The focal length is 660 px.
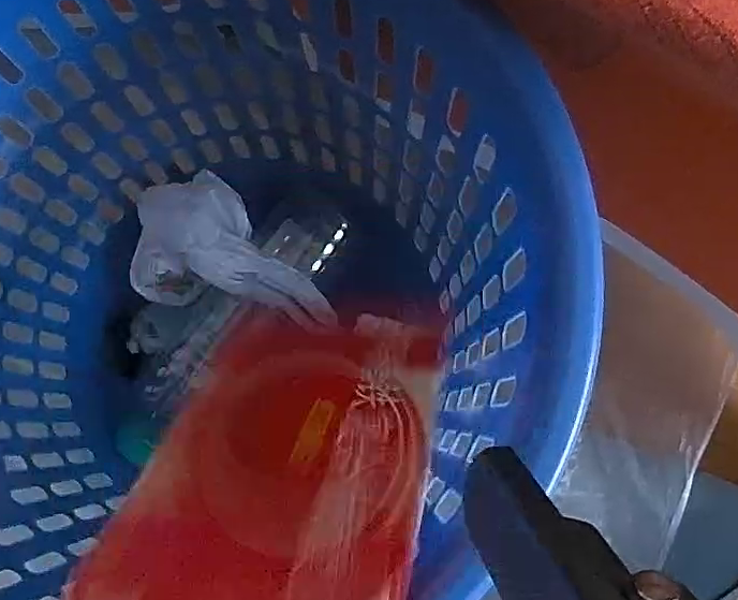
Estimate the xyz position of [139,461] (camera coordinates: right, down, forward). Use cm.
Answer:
(-12.8, 9.4, 35.4)

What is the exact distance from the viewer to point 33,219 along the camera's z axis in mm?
288

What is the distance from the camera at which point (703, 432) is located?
38.1cm

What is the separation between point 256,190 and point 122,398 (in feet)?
0.482

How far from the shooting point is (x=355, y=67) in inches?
9.37

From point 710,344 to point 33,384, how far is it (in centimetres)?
39.6

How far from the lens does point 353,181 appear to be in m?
0.347

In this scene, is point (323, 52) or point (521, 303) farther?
point (323, 52)

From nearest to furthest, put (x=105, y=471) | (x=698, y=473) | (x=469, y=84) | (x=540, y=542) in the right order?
(x=540, y=542), (x=469, y=84), (x=105, y=471), (x=698, y=473)

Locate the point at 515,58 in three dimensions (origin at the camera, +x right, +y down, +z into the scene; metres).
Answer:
(0.039, -0.060, 0.158)

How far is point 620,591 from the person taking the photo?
7.6 cm

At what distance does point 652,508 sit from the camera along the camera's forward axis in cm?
37.9

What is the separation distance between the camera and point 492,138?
0.186 metres

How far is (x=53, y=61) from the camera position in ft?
0.754

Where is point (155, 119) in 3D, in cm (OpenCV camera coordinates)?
(-10.2, -8.8, 29.9)

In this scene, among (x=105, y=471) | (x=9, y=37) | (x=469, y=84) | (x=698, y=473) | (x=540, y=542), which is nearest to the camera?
(x=540, y=542)

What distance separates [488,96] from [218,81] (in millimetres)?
151

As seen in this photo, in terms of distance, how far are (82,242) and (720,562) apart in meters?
0.447

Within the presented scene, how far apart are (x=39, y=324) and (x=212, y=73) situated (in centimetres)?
15.9

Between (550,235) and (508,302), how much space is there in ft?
0.138

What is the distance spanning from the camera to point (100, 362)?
0.369 metres

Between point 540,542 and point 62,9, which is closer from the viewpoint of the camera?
point 540,542

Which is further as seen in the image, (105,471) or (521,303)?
(105,471)
